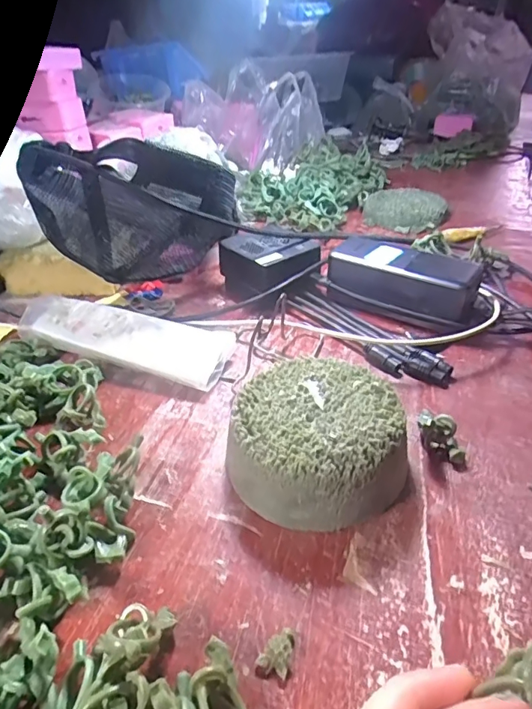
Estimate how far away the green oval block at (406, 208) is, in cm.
62.7
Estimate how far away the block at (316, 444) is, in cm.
28.8
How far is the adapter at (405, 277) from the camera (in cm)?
44.1
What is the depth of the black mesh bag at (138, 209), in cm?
42.1
